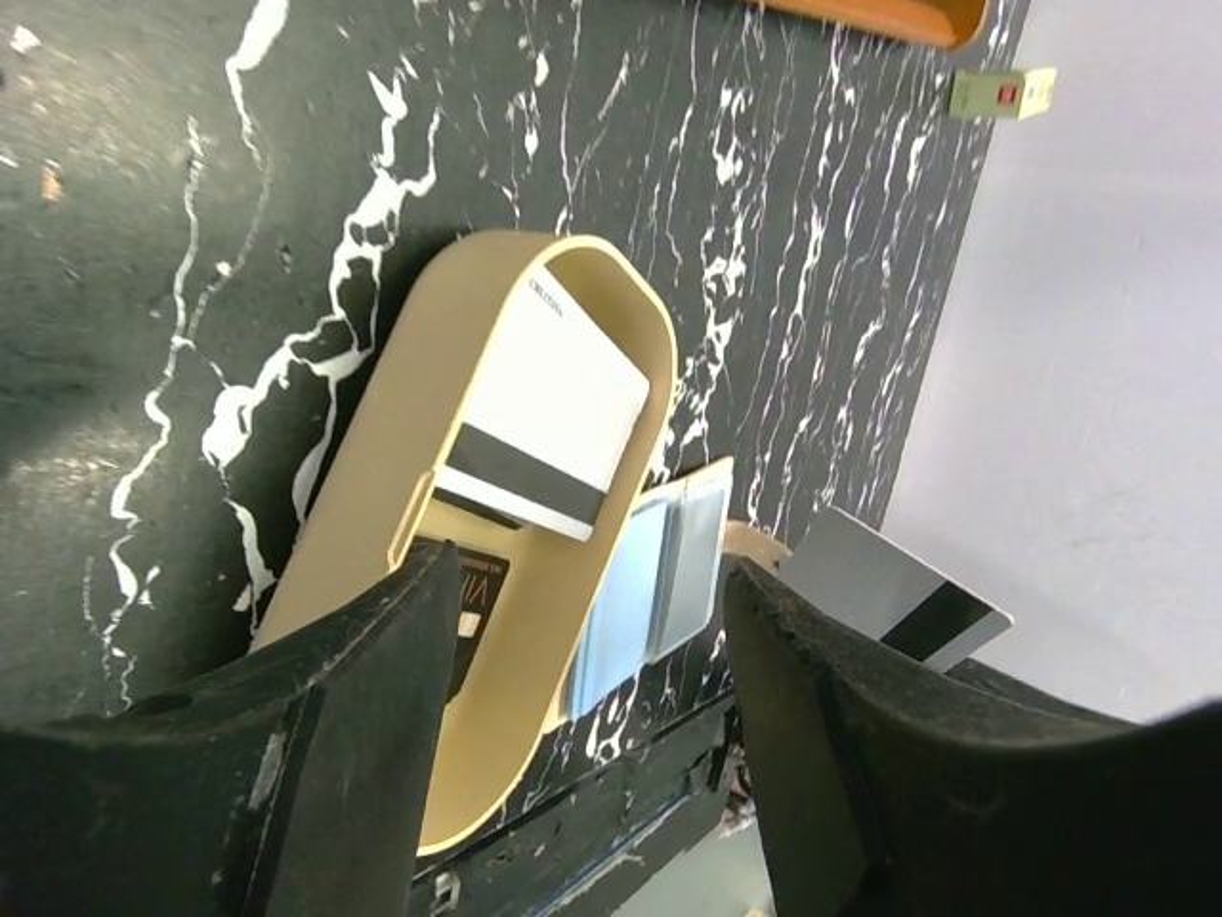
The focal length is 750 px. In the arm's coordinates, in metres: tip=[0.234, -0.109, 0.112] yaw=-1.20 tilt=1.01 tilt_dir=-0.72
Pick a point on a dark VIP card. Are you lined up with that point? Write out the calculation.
Dark VIP card: pixel (485, 572)
Going straight down, the gripper lands at: (293, 439)
Gap right in the image ≈ 0.056 m
Gap up in the image ≈ -0.069 m
Image right, in the arm's axes = (cos(yaw), sin(yaw)) = (cos(-1.20), sin(-1.20)) = (0.362, -0.932)
Image up, in the arm's axes = (-sin(yaw), cos(yaw)) = (0.932, 0.362)
Move = gap right × image right + gap up × image up = 0.056 × (0.362, -0.932) + (-0.069) × (0.932, 0.362) = (-0.044, -0.077) m
Goal = tip + move = (0.234, -0.109) + (-0.044, -0.077) = (0.190, -0.186) m
Length of the move = √((-0.044)² + (-0.077)²) = 0.089 m
Lined up (within 0.02 m)? 0.089 ≥ 0.02, so no
